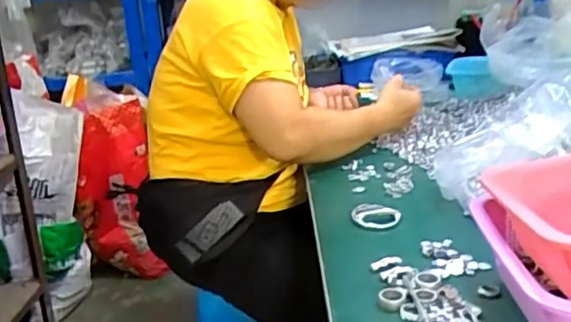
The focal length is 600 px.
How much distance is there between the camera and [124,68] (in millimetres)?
2804

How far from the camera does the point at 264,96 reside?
3.015ft

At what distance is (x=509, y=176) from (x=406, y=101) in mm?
473

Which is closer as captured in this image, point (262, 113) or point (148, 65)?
point (262, 113)

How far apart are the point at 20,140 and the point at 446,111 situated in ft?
3.660

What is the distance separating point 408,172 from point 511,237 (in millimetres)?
324

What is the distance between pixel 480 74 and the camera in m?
1.315

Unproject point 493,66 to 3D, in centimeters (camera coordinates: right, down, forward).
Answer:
(44.7, -20.4, 128.7)

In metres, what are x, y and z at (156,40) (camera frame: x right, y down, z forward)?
(-0.562, -0.527, 2.618)

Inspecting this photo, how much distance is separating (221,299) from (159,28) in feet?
5.751

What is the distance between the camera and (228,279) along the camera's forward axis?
1.083 metres

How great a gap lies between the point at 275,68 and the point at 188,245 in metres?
0.335

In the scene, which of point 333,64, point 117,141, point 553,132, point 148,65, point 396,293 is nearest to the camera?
point 396,293

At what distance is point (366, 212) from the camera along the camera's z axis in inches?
30.13

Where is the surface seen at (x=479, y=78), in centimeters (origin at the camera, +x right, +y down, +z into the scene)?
(43.1, -18.3, 132.7)

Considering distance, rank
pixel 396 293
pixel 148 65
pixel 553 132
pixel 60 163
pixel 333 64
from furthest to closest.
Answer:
1. pixel 148 65
2. pixel 60 163
3. pixel 333 64
4. pixel 553 132
5. pixel 396 293

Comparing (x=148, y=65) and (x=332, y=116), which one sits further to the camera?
(x=148, y=65)

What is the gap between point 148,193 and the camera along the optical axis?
1049mm

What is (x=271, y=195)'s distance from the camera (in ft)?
3.576

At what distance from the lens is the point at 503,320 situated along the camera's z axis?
0.537 meters

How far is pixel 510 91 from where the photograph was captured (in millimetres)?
1141

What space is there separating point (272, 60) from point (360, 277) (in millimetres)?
394

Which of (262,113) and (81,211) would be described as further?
(81,211)
